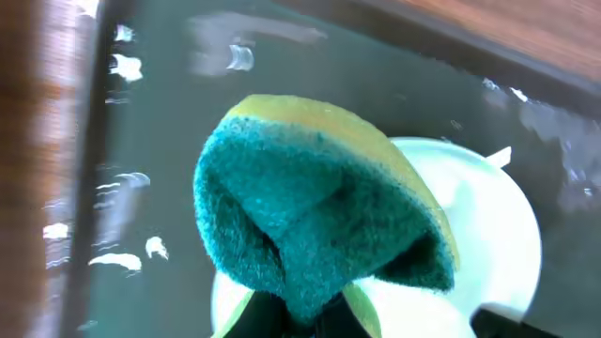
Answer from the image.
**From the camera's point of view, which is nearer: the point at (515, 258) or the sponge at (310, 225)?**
Should be the sponge at (310, 225).

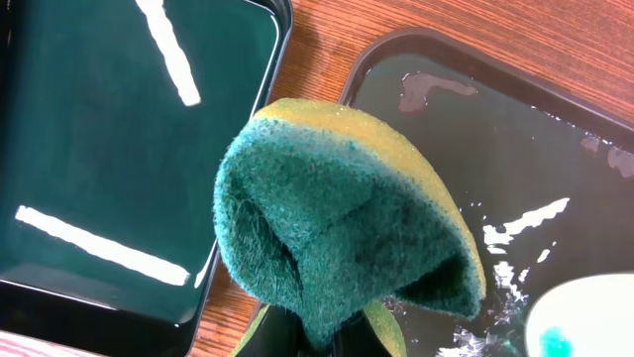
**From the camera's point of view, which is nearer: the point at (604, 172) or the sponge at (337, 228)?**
Should be the sponge at (337, 228).

